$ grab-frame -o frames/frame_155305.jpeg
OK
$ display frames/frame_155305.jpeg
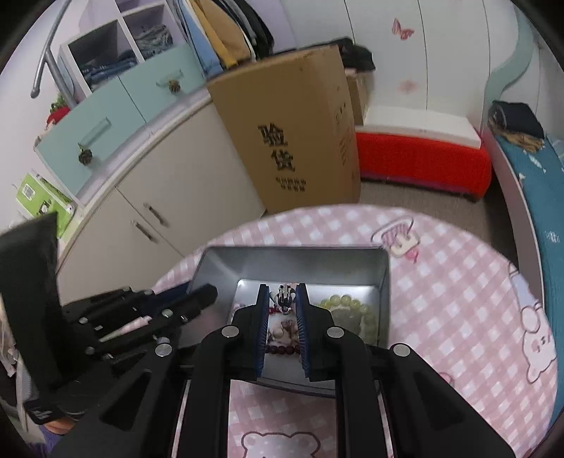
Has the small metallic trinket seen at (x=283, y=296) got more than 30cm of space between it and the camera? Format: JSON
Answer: {"estimate": false}
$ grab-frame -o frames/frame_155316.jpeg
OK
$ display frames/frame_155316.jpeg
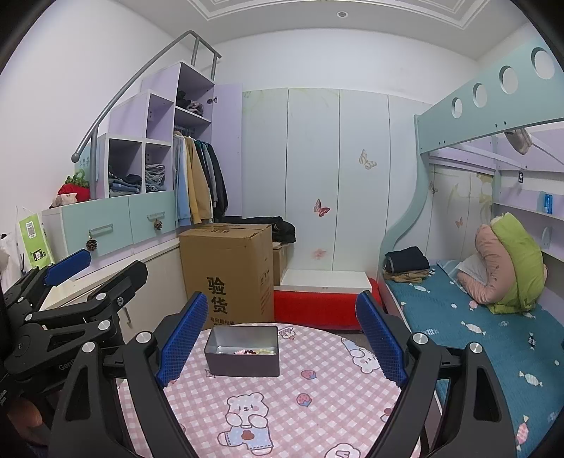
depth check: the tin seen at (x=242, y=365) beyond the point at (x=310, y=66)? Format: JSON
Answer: {"estimate": false}
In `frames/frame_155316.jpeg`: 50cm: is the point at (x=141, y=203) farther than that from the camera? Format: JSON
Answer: {"estimate": true}
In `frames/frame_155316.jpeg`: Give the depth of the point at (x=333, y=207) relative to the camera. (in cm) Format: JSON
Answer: {"estimate_cm": 161.2}
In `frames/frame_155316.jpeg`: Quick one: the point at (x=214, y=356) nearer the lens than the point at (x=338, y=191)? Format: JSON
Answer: {"estimate": true}
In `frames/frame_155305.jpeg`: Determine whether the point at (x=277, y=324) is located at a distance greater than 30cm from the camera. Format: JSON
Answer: {"estimate": false}
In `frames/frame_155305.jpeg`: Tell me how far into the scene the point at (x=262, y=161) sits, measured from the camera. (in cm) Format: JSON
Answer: {"estimate_cm": 89.6}
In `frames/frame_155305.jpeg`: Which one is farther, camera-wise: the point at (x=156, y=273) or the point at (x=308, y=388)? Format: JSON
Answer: {"estimate": "point at (x=156, y=273)"}
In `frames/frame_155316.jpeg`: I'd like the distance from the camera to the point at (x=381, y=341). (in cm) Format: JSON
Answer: {"estimate_cm": 8.5}
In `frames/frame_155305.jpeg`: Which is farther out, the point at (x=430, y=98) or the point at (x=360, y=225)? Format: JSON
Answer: {"estimate": "point at (x=430, y=98)"}
